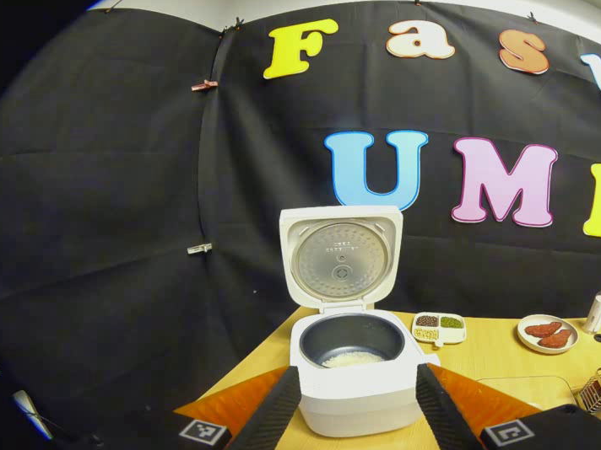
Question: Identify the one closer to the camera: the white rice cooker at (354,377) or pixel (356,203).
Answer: The white rice cooker at (354,377).

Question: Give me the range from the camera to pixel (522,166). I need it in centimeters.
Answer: Roughly 59.6 cm.

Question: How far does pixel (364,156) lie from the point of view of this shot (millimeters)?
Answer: Roughly 830 mm.

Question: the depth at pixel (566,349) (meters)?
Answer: Roughly 0.359 m.

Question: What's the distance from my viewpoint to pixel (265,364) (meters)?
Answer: Roughly 0.592 m.

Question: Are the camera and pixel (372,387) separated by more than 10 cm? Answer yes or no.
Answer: Yes.

